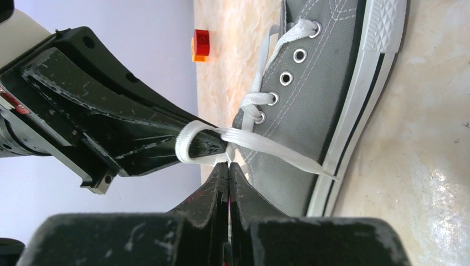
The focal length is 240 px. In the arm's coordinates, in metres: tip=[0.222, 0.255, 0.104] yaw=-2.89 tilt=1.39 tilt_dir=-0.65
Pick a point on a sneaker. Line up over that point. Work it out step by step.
Sneaker: pixel (307, 105)
Where the gripper would land: (319, 164)
Gap right in the image ≈ 0.009 m (measured in the arm's xy plane; from this camera angle, the point appears left of the landing spot)
Gap up in the image ≈ 0.040 m
Image right, in the arm's axes = (cos(yaw), sin(yaw)) = (cos(-2.89), sin(-2.89)) = (-0.969, -0.249)
Image up, in the arm's axes = (-sin(yaw), cos(yaw)) = (0.249, -0.969)
Move = gap right * image right + gap up * image up = 0.009 * (-0.969, -0.249) + 0.040 * (0.249, -0.969) = (0.001, -0.041) m
Target = tip + move = (0.222, 0.255) + (0.001, -0.041) = (0.223, 0.214) m
Distance to move = sqrt(0.001^2 + (-0.041)^2) = 0.041 m
Lined up already (within 0.02 m)? 0.041 >= 0.02, so no
